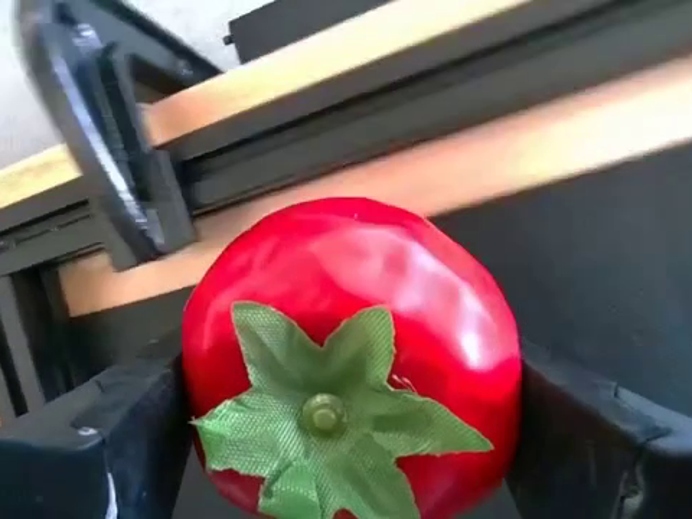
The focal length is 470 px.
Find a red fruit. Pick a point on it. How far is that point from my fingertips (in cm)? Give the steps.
Where the fingertips would meet: pixel (344, 346), depth ~ 11.0 cm
Red fruit: pixel (340, 257), depth ~ 7.6 cm
Ahead = object depth - fingertip depth = 7.6 - 11.0 = -3.4 cm
Right of the fingertips ~ -0.4 cm
Down from the fingertips ~ -2.0 cm
Distance = sqrt(ahead**2 + right**2 + down**2) = sqrt((-3.4)**2 + (-0.4)**2 + (-2.0)**2) = 4.0 cm
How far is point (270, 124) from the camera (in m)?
0.118
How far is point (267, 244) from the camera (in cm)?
8.0
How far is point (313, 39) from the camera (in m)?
0.123
